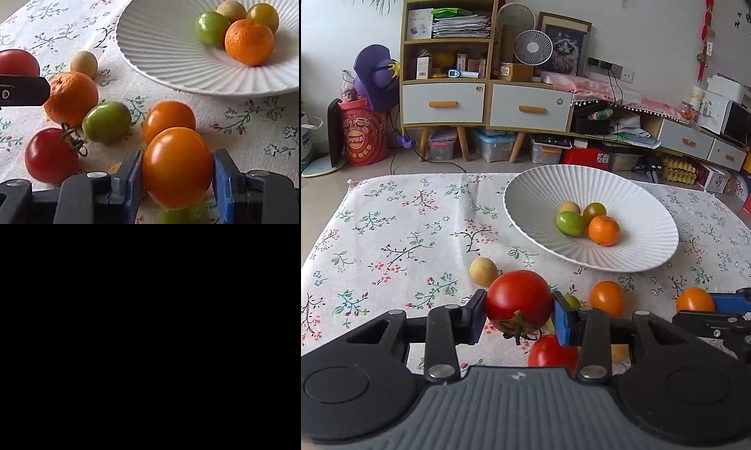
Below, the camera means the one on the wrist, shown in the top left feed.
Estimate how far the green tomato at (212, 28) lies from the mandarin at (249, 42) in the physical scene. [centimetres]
Roughly 4.2 cm in a straight line.
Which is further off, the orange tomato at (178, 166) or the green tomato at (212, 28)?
I'd go with the green tomato.
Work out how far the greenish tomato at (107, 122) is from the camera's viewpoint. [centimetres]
It's 24.0 cm away.
